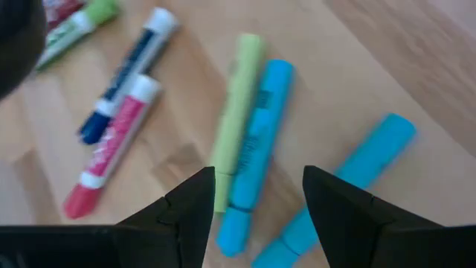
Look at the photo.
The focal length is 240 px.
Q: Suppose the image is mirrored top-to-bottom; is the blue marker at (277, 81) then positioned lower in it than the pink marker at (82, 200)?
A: Yes.
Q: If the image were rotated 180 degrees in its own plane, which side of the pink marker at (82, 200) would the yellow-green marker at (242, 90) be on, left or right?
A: Left.
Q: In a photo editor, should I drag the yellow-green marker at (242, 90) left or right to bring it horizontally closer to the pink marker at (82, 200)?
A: Left.
